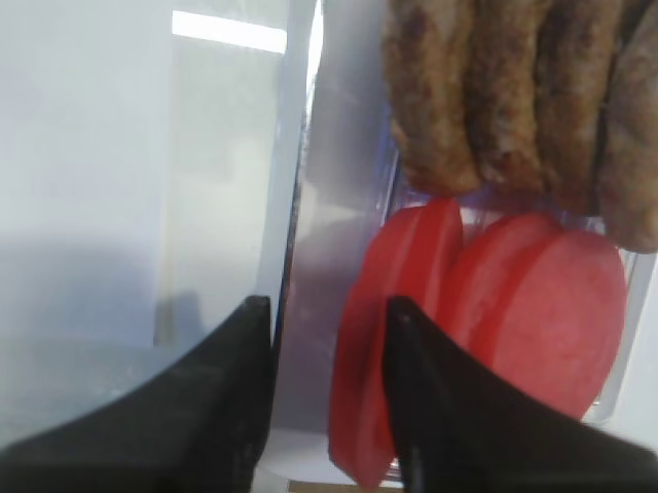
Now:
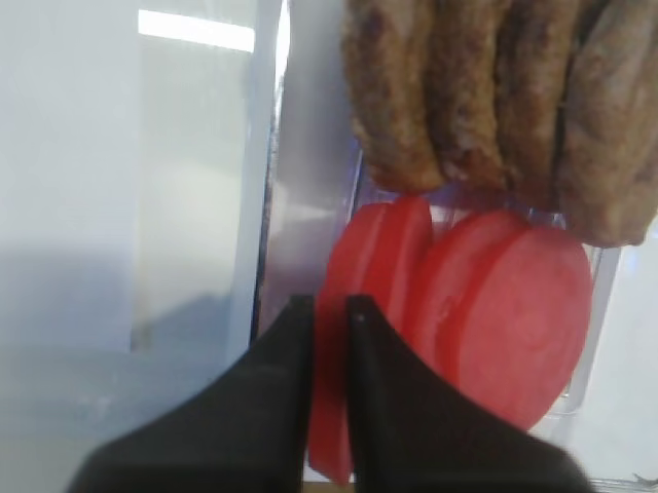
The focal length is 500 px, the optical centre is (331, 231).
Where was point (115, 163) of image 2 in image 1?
[147, 163]
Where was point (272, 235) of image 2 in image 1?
[300, 236]
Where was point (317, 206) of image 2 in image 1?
[347, 207]
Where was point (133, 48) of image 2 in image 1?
[166, 48]
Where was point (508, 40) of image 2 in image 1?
[550, 40]
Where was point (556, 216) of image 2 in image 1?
[591, 219]
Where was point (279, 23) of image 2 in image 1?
[312, 23]
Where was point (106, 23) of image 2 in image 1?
[140, 23]
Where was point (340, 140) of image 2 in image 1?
[371, 141]
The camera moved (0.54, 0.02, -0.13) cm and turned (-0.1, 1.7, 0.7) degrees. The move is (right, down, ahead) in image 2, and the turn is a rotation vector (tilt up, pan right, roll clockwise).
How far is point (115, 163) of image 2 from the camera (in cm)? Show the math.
Match in image 1: (147, 163)
Lens distortion: small
With the camera's turn undone = (147, 163) rotated by (0.1, -1.7, -0.7) degrees = (129, 164)
Parallax in x = 129 − 115 = 14 px
Pixels from centre = 129 − 331 = -202 px
Depth = (focal length × move right − pixels from centre × move ahead) / parallax = (500 × 0.54 − (-202) × (-0.13)) / 14 = (270 − 26.26) / 14 = 243.74 / 14 = 17.4 cm
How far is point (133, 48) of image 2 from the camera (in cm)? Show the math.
Match in image 1: (166, 48)
Lens distortion: small
With the camera's turn undone = (166, 48) rotated by (0.1, -1.7, -0.7) degrees = (147, 47)
Parallax in x = 147 − 133 = 14 px
Pixels from centre = 147 − 331 = -184 px
Depth = (focal length × move right − pixels from centre × move ahead) / parallax = (500 × 0.54 − (-184) × (-0.13)) / 14 = (270 − 23.92) / 14 = 246.08 / 14 = 17.6 cm
